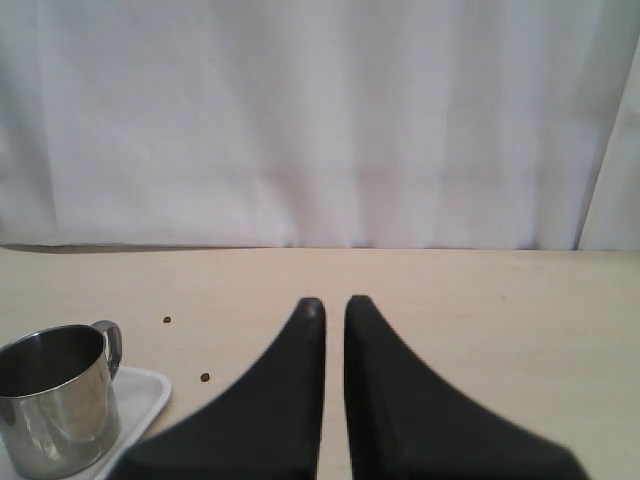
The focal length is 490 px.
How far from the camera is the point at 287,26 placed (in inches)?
25.00

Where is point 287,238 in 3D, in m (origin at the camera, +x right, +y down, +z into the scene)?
(-0.049, 0.028, 0.765)

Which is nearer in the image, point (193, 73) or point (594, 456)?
point (594, 456)

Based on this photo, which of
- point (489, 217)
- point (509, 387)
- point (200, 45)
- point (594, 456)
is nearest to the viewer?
point (594, 456)

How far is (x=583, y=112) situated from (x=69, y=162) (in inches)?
28.45

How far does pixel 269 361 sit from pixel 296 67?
0.616 m

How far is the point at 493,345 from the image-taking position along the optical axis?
528mm

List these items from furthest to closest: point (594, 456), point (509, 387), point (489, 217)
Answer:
point (489, 217), point (509, 387), point (594, 456)

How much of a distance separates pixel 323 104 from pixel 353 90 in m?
0.045

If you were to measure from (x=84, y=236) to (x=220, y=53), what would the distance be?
1.163ft

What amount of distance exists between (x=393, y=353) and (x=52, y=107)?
0.726 meters

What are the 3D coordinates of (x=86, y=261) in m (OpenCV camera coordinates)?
(-0.345, 0.061, 0.737)

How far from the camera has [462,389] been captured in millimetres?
460

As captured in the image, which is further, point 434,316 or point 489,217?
point 489,217

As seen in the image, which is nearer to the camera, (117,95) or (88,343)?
(88,343)

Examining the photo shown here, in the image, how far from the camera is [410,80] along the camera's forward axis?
0.661m

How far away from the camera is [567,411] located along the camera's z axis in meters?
0.435

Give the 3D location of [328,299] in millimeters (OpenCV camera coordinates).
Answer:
(12, 100, 622)

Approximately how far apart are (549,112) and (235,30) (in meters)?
0.435

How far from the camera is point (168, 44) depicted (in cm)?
64.5

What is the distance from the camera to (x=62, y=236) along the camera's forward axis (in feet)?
2.508

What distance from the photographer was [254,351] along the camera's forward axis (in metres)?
0.516

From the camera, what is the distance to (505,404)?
17.42 inches
